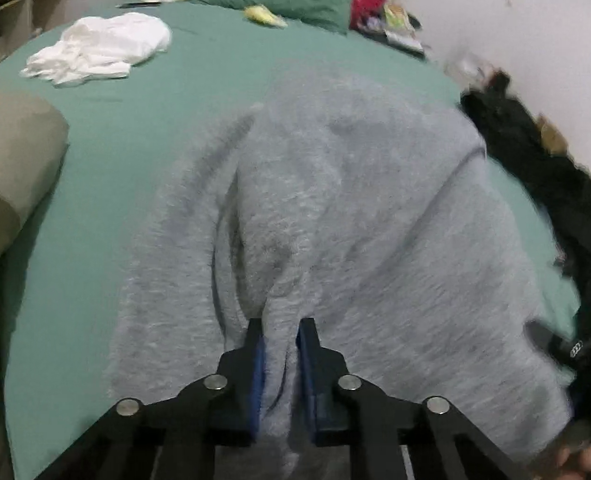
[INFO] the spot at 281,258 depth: 5 inches
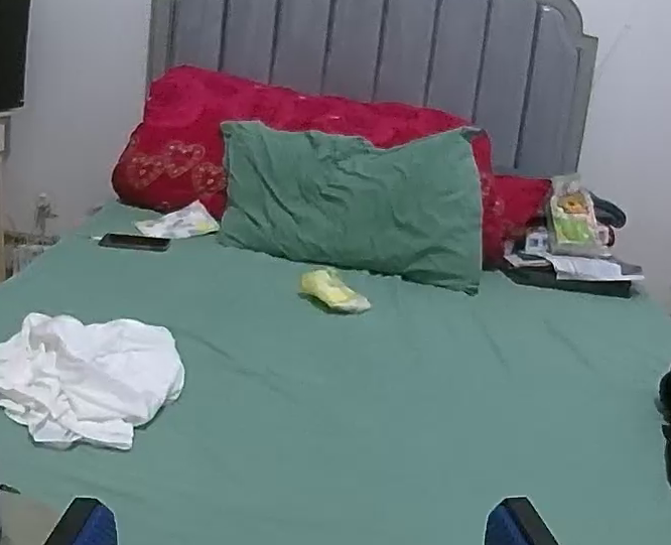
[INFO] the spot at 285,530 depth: 21 inches
